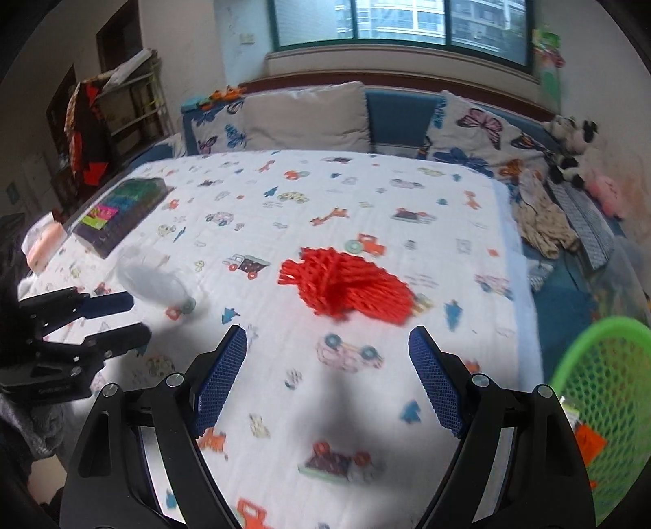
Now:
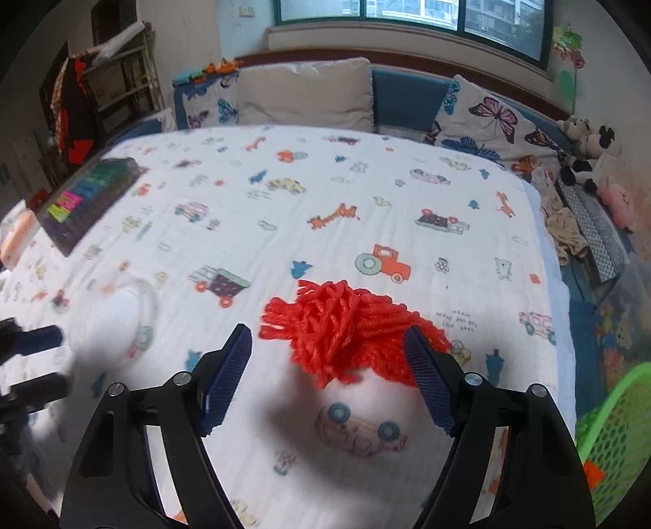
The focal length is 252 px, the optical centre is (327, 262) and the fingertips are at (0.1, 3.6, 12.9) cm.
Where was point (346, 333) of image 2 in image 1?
[333, 274]
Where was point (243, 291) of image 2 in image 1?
[265, 267]
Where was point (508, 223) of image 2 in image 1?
[472, 213]
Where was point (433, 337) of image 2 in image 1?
[397, 285]
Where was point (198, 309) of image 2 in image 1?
[231, 281]
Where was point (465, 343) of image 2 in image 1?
[427, 295]
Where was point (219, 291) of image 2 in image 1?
[246, 269]
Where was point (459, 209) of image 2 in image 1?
[429, 206]
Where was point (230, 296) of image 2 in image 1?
[255, 271]
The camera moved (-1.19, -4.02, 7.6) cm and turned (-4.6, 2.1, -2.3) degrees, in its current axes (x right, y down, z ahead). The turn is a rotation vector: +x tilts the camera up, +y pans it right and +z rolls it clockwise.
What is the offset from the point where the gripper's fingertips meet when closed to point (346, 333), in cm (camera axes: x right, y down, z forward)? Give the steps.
Match in image 1: (333, 274)
Lens distortion: small
Without the rotation = (333, 274) rotated by (4.6, -2.1, 2.3) degrees = (324, 254)
Disparity in y = 254 - 333 = -79 px
Pixels from centre = 254 - 262 = -8 px
Depth = (focal length · move down - pixels from centre · move ahead) / disparity = (252 · (-4.02) - (-8) · 7.6) / (-79) = (-1013.04 - (-60.8)) / (-79) = -952.24 / (-79) = 12.1 cm
Right of the camera = (x - centre x) · depth / focal length = (346 - 327) · 12.1 / 252 = 0.9 cm
Down from the camera = (y - centre y) · depth / focal length = (333 - 262) · 12.1 / 252 = 3.4 cm
Offset = (right, down, depth) - fingertips = (0.9, 3.4, 12.1) - (0.1, 3.6, 12.9) = (0.8, -0.2, -0.8) cm
Would the fingertips close on that exact spot? yes
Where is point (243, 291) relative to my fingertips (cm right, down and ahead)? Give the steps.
Match in image 1: (265, 267)
Lens distortion: small
Without the rotation = (265, 267) rotated by (4.6, -2.1, 2.3) degrees = (255, 244)
Disparity in y = 244 - 291 = -47 px
Pixels from centre = 244 - 262 = -18 px
Depth = (focal length · move down - pixels from centre · move ahead) / disparity = (252 · (-4.02) - (-18) · 7.6) / (-47) = (-1013.04 - (-136.8)) / (-47) = -876.24 / (-47) = 18.6 cm
Right of the camera ≈ -6.4 cm
Down from the camera ≈ 2.2 cm
Offset = (right, down, depth) - fingertips = (-6.4, 2.2, 18.6) - (0.1, 3.6, 12.9) = (-6.5, -1.4, 5.7) cm
Would the fingertips close on that exact spot? no
